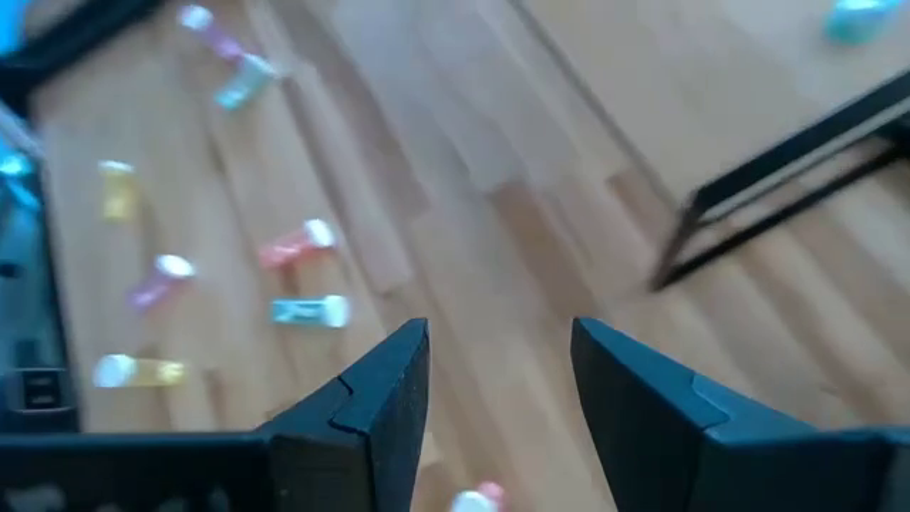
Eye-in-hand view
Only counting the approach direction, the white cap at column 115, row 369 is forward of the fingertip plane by 8.7 inches.
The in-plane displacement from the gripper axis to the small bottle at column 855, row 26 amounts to 6.8 inches right and 3.2 inches up.
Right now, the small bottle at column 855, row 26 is 9.4 inches from the gripper tips.
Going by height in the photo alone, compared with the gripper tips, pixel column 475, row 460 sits lower.
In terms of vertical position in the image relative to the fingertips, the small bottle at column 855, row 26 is further up.
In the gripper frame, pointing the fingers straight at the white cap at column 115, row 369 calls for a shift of 11.7 inches left and 6.4 inches down.
